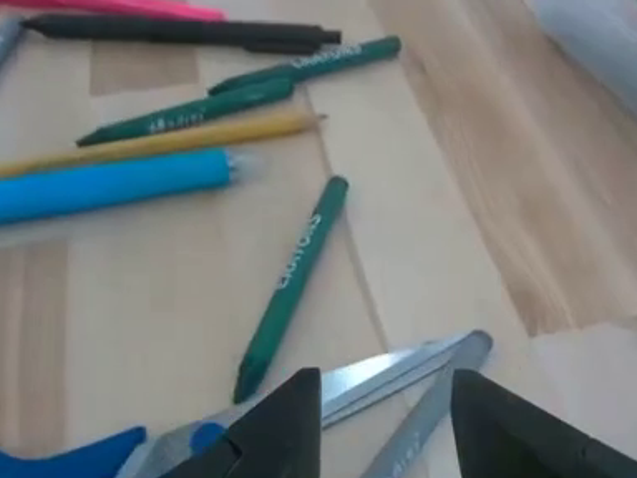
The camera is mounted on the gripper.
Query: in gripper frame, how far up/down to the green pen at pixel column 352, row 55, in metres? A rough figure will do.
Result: It's 0.07 m up in the gripper's frame.
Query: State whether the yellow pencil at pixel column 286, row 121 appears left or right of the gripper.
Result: It's left for the yellow pencil at pixel column 286, row 121.
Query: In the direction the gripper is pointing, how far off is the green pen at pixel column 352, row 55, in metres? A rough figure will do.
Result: Something like 0.16 m.
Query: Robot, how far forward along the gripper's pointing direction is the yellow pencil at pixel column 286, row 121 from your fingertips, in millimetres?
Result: Roughly 127 mm ahead of the tips.
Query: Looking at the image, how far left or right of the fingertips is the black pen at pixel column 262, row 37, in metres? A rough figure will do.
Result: Probably 0.04 m to the left.
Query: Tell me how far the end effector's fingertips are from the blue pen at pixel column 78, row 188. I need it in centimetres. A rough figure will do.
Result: It measures 14 cm.
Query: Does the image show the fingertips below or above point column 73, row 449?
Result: The fingertips appear above point column 73, row 449 in the image.
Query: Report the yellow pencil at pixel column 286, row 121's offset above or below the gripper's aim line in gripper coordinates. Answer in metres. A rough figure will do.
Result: Shift 0.05 m up.
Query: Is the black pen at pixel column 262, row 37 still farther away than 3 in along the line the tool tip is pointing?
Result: yes
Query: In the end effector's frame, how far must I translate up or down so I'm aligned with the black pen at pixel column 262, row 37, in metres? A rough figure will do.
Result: It's 0.08 m up.
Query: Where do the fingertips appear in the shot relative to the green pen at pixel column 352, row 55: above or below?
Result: In the shot, the fingertips are below the green pen at pixel column 352, row 55.
